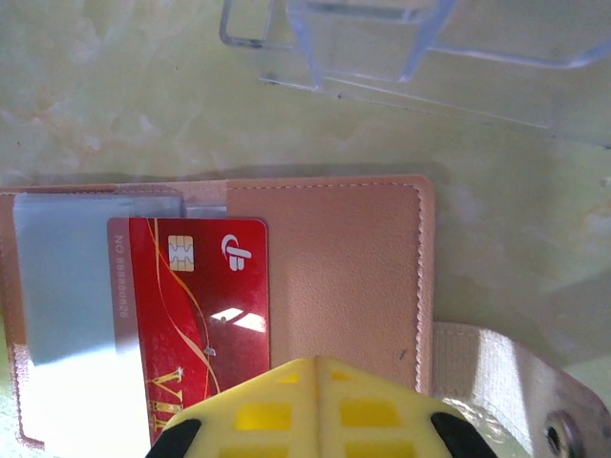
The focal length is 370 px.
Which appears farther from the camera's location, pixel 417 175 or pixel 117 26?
pixel 117 26

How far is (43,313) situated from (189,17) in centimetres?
11.6

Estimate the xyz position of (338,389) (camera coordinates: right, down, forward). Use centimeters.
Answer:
(0.6, 3.2, 7.3)

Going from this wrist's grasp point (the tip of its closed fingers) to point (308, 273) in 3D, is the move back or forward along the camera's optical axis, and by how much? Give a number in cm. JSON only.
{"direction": "forward", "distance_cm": 1.7}

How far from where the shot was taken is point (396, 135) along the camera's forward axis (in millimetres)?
103

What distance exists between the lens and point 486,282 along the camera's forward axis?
100 millimetres

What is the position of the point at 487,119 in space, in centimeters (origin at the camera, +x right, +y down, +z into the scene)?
(4.7, -2.9, 9.6)

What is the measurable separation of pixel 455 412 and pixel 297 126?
8.3 centimetres

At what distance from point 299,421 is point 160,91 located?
0.358 ft

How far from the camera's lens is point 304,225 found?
0.11 m

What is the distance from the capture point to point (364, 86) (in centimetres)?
10.4

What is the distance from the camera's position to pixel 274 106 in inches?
4.41

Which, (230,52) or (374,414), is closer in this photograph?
(374,414)

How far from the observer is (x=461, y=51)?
0.317 feet

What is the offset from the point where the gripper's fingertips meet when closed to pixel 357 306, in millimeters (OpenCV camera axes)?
(12, -14, 14)

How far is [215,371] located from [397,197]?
0.08 meters

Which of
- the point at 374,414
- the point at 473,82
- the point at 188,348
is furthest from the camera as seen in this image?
the point at 188,348

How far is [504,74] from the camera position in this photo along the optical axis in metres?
0.09

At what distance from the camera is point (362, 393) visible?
0.235ft

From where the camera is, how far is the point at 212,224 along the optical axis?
112mm

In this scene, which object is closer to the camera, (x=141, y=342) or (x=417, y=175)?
(x=417, y=175)

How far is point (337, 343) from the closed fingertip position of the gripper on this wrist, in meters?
0.02

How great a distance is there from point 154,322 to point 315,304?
54mm

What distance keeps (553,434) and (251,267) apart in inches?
3.60

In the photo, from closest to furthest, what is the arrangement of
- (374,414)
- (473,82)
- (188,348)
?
(374,414) < (473,82) < (188,348)

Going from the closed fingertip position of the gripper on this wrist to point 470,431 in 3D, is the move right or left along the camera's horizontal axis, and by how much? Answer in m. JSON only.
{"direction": "right", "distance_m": 0.024}

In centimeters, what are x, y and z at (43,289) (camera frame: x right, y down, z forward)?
(-9.6, 2.2, 13.3)
